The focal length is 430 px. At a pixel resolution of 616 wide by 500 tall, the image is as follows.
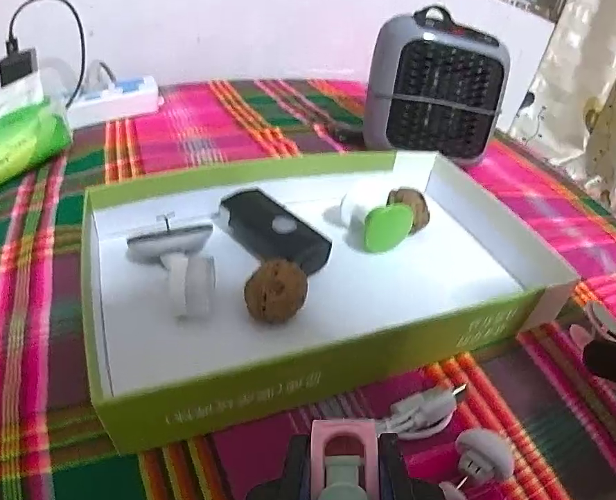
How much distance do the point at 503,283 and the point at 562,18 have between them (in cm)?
71.0

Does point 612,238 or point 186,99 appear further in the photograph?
point 186,99

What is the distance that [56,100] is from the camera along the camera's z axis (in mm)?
327

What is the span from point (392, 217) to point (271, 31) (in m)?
0.44

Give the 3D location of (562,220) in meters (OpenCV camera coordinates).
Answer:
(0.227, -0.037, 0.339)

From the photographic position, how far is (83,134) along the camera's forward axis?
37.1cm

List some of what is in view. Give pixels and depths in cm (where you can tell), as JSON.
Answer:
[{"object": "white cable", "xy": [423, 406]}, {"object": "green box", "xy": [274, 384], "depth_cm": 14.3}]

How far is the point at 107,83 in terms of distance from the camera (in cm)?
42.7

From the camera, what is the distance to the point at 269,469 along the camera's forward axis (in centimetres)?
13.9

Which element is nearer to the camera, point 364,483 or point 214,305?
point 364,483

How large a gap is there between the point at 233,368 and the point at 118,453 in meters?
0.06

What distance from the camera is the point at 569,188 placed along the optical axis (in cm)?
41.5

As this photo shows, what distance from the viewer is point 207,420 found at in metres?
0.14

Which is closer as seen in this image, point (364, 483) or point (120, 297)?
point (364, 483)

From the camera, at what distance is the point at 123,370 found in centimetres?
16.3

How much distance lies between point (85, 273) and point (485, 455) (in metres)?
0.17

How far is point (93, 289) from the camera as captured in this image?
0.18 meters

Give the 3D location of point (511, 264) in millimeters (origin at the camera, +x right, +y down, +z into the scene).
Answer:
(128, 5, 249)
